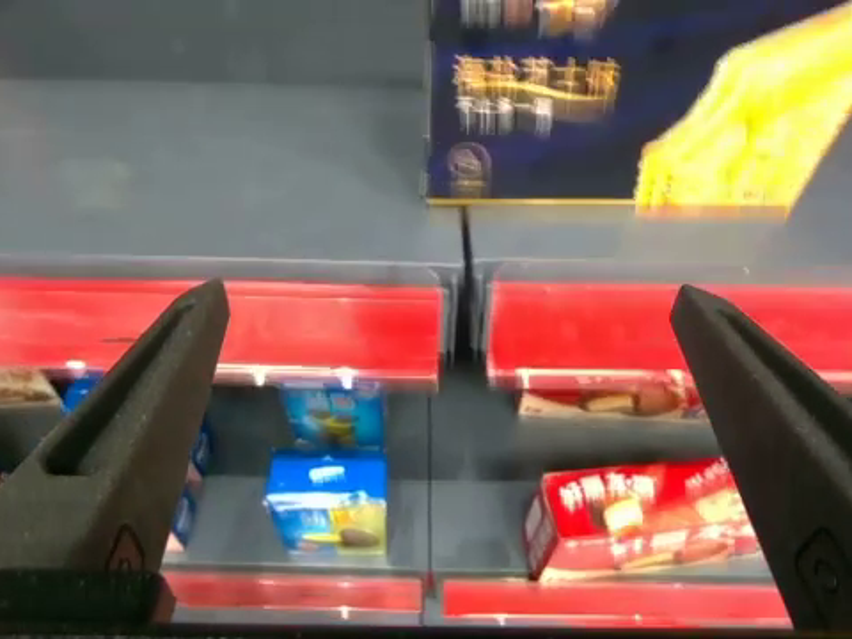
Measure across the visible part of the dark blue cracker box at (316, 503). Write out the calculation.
True size ≈ 9.7 cm
Edges: (265, 503), (386, 503)
Apparent size = 386 - 265 = 121 px
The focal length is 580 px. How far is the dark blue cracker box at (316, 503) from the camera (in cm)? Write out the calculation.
Depth = focal length · true size / apparent size = 580 · 9.7 / 121 = 46.5 cm
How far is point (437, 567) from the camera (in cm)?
54.3
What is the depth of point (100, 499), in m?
0.072
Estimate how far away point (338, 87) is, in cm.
31.4
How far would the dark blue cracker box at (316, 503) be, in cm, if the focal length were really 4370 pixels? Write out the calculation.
Depth = focal length · true size / apparent size = 4370 · 9.7 / 121 = 350.3 cm
